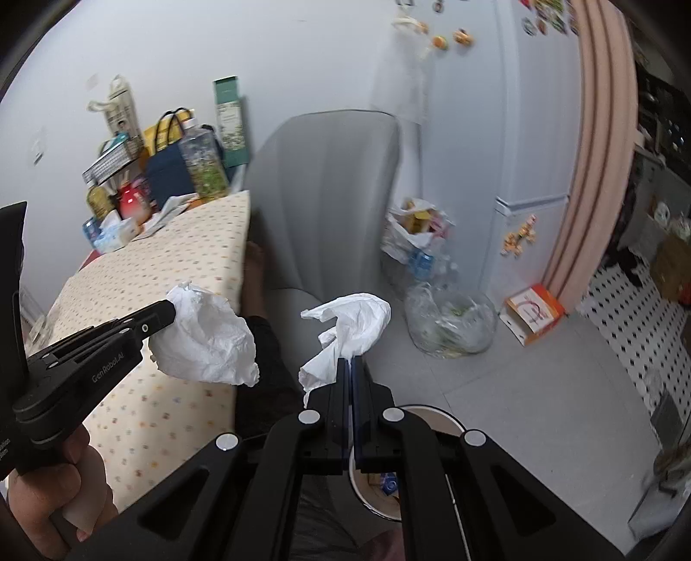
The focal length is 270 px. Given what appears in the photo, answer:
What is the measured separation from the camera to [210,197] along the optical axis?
58.6 centimetres

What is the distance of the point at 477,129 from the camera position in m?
0.647

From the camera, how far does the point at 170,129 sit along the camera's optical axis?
58.2 cm

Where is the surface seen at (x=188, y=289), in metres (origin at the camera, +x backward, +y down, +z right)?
(-0.189, -0.005, -0.127)

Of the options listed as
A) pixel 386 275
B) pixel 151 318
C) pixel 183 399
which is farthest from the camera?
pixel 386 275

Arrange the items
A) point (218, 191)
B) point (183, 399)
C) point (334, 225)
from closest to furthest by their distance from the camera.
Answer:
point (183, 399), point (334, 225), point (218, 191)

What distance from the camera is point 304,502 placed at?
0.779ft

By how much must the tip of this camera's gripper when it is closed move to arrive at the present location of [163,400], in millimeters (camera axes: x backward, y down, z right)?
(-82, 72, -189)

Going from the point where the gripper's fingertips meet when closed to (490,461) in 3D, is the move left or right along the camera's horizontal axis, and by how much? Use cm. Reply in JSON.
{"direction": "right", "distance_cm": 3.7}

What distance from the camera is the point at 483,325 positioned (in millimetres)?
815

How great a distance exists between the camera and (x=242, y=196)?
546 mm

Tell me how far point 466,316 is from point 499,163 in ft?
1.735

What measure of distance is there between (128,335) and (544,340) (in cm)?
133.6

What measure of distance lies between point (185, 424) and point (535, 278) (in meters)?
1.344

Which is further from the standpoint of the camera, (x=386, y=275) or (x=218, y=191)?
(x=386, y=275)

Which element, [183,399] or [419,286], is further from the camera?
[419,286]

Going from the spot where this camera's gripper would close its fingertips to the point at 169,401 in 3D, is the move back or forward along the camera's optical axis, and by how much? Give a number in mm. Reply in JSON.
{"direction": "forward", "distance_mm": 80}

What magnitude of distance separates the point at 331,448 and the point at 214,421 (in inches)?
8.11

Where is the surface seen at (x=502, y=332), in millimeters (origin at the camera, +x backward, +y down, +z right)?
(-1021, 165, 700)

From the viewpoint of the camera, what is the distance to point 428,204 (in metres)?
1.110

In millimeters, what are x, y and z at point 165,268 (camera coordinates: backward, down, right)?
(-390, -48, -318)

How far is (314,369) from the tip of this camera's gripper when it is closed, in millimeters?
28

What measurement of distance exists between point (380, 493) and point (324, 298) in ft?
1.784

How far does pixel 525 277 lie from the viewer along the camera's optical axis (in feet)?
3.178

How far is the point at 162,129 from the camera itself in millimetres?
547

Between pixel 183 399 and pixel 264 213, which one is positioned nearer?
pixel 183 399

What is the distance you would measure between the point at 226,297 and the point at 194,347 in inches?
6.57
